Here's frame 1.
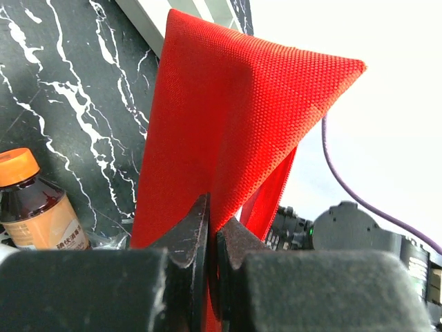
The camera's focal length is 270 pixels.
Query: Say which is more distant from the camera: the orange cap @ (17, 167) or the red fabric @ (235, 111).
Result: The orange cap
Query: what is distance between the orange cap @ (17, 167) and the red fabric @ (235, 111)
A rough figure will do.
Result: 0.16 m
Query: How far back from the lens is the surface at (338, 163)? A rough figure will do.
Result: 0.62 m
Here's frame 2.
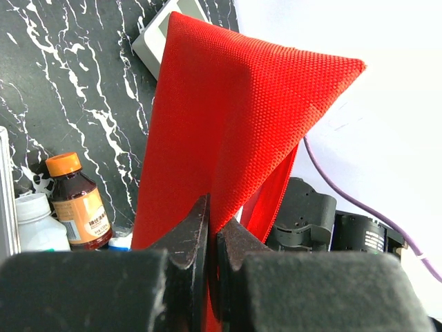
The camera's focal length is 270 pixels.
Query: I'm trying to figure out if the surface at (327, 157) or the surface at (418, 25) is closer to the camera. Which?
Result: The surface at (418, 25)
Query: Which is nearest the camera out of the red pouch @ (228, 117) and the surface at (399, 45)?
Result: The red pouch @ (228, 117)
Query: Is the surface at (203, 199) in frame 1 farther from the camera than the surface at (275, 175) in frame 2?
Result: No
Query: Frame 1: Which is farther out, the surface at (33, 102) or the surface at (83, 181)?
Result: The surface at (83, 181)
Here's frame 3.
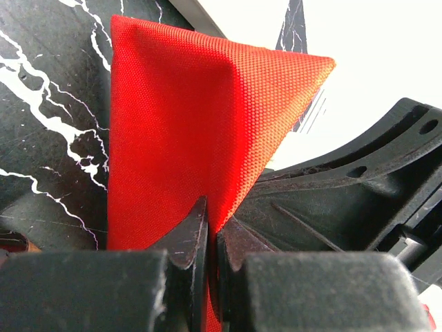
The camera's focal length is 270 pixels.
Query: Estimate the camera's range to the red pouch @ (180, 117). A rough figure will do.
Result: 0.14 m
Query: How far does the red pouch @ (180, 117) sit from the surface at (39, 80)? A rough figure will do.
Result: 0.09 m
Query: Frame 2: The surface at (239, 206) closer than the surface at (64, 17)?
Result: Yes
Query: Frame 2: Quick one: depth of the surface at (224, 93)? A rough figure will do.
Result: 0.11 m
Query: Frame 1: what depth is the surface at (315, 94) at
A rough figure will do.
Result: 0.09 m
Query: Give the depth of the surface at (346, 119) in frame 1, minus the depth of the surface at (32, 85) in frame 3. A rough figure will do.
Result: 0.41 m
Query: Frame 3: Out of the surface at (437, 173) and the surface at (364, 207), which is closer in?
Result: The surface at (437, 173)
